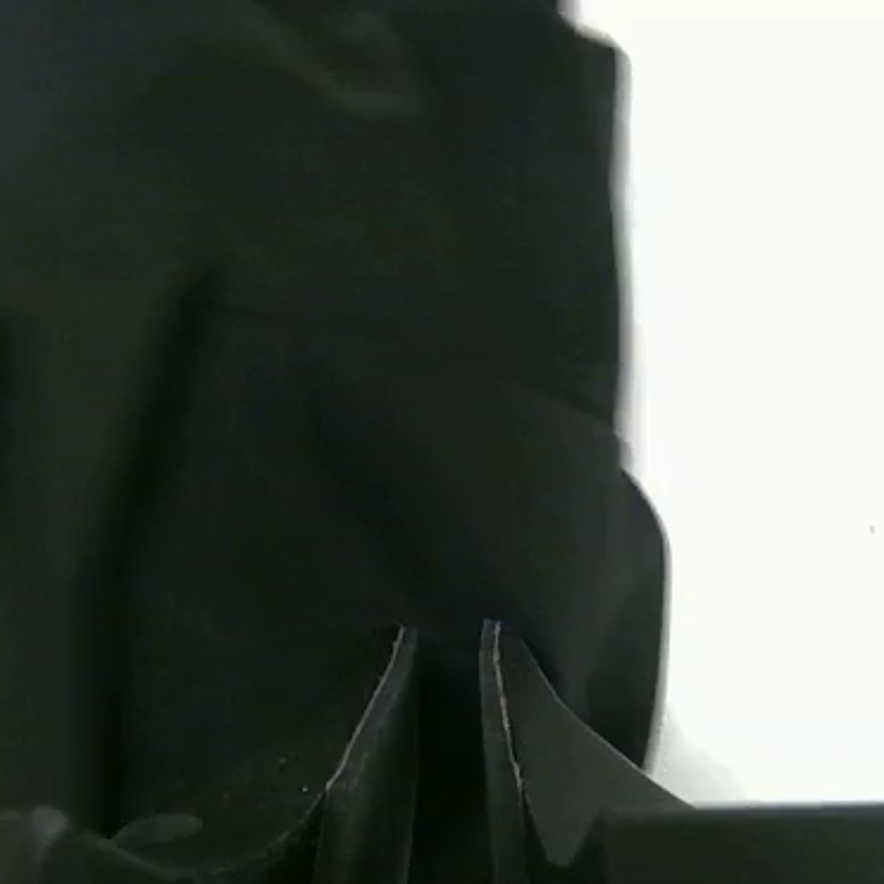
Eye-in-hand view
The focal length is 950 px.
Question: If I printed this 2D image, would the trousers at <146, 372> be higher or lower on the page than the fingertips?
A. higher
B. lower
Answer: A

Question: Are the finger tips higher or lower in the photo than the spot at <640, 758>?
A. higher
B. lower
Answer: A

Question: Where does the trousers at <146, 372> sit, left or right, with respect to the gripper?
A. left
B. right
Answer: A

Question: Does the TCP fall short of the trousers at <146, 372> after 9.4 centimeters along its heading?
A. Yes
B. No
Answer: B

